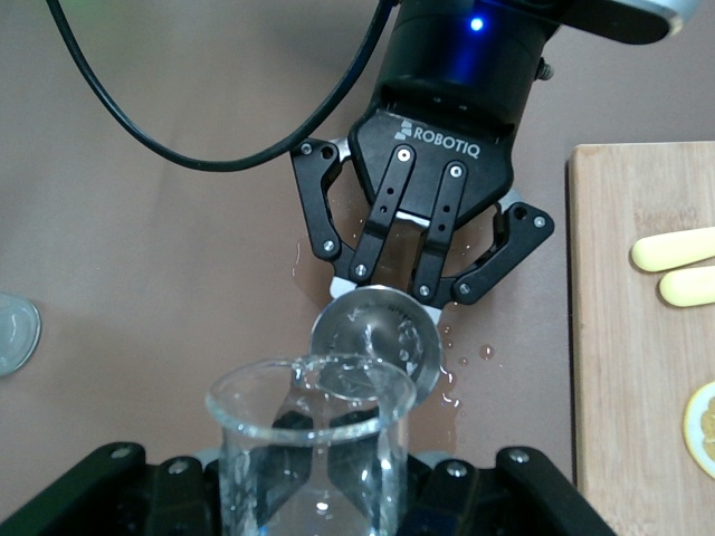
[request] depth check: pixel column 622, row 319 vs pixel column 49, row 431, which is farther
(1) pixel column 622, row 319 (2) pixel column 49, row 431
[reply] 2
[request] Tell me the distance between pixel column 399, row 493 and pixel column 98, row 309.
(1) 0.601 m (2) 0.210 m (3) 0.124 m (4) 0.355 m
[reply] 4
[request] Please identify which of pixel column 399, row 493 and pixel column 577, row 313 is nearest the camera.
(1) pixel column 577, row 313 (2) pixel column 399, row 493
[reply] 2
